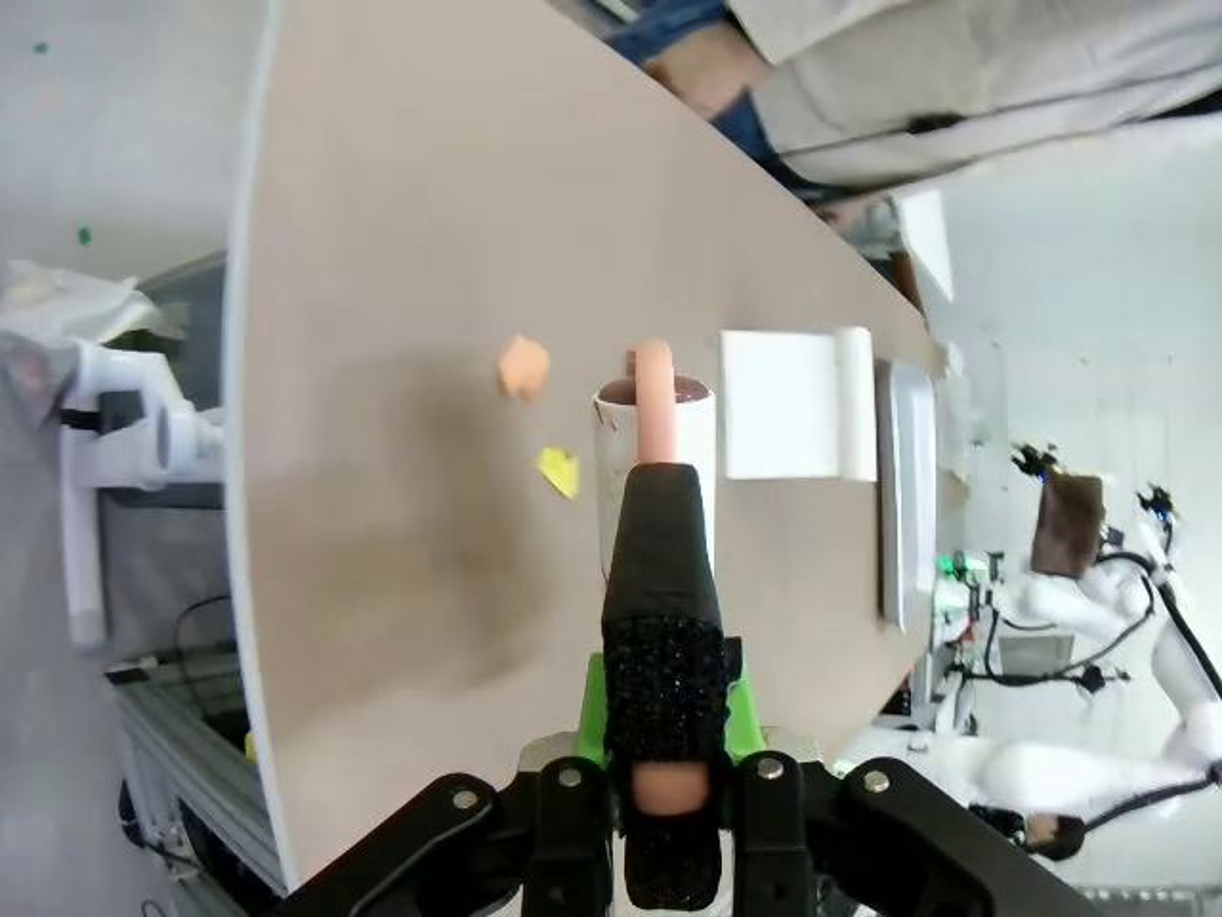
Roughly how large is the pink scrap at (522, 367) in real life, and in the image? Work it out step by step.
True size ≈ 2.8 cm
Edge pixels: (516, 398), (529, 340)
Size in pixels = √((529 − 516)² + (398 − 340)²) = 59 px
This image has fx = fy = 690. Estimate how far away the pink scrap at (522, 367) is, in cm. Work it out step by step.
Depth = focal length × true size / size in pixels = 690 × 2.8 / 59 = 32.7 cm
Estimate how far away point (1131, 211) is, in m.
2.866
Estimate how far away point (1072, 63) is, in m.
0.488
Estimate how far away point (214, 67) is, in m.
0.913
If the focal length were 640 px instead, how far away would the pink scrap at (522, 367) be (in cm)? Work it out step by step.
Depth = focal length × true size / size in pixels = 640 × 2.8 / 59 = 30.4 cm
